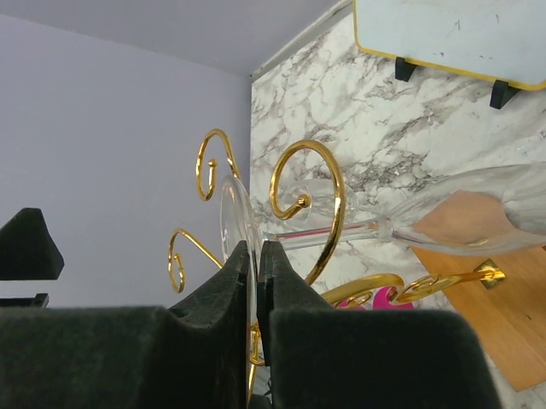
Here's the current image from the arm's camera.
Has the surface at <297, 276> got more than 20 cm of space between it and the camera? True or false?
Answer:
false
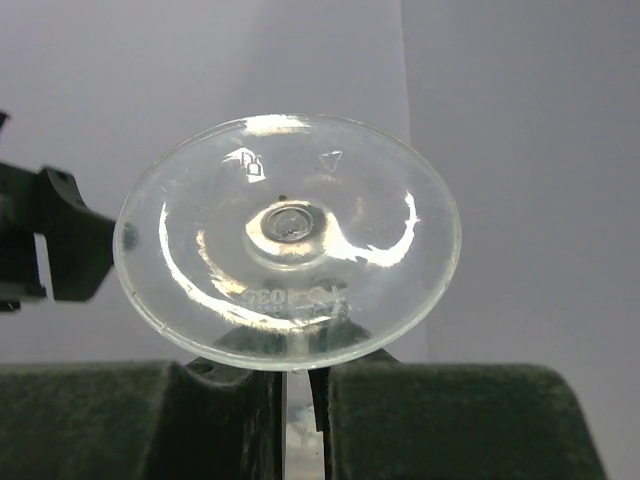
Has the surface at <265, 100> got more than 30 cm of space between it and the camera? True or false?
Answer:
true
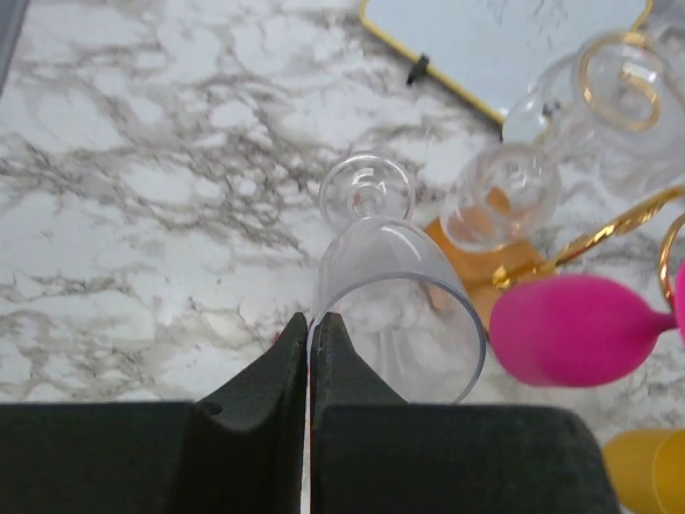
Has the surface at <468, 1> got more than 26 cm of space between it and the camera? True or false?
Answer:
true
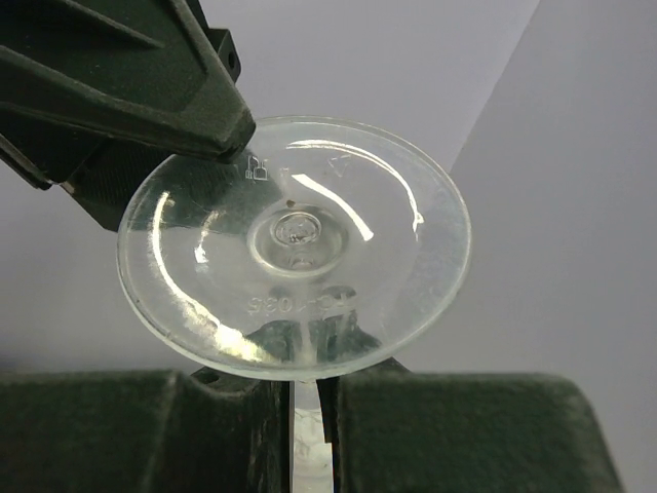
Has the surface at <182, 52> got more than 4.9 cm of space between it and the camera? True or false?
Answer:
true
